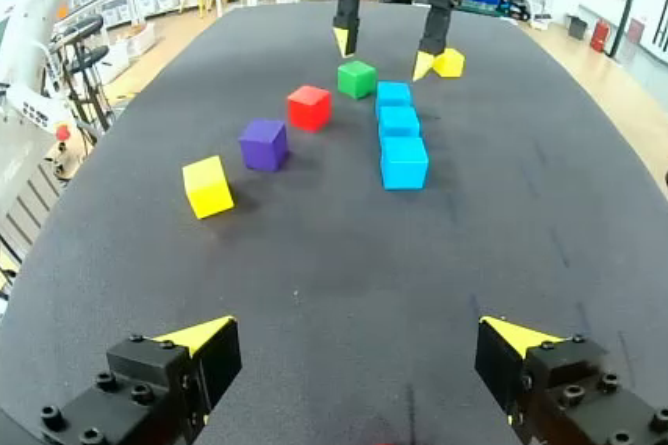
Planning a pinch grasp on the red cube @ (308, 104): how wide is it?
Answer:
I'd estimate 0.040 meters.
